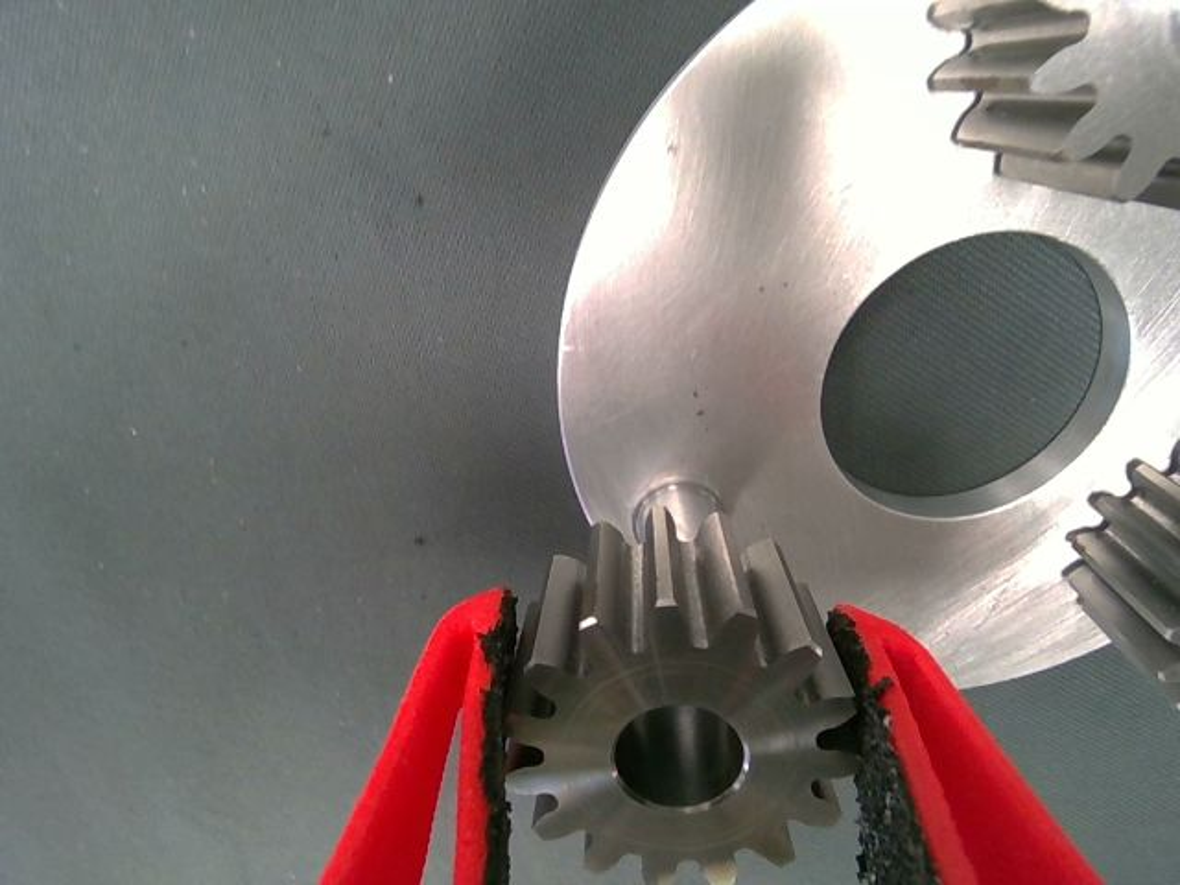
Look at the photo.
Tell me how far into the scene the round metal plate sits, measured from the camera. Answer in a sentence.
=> The distance between the camera and the round metal plate comes out to 3.9 inches.
